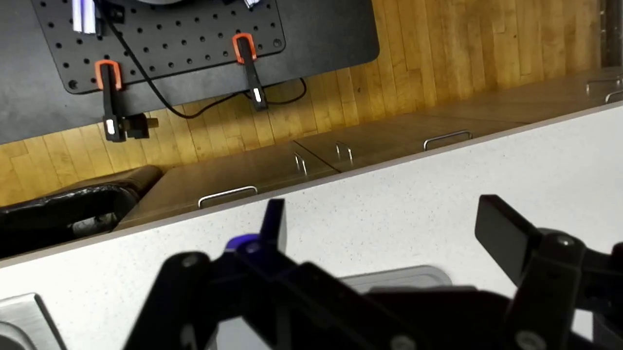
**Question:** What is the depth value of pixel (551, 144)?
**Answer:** 612 millimeters.

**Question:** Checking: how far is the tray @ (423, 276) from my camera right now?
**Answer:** 601 millimeters.

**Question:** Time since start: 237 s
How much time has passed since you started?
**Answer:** It has been 237 seconds since I started.

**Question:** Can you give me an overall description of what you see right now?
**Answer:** I'm looking down at a pale speckled countertop with brown cabinets and drawers along its side. Beyond them is a wooden floor and a dark table holding a perforated black board, with two orange-and-black clamps at its edge. My dark gripper fingers reach in from the bottom of the view.

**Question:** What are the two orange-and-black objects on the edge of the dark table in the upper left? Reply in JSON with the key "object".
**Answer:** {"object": "clamps"}

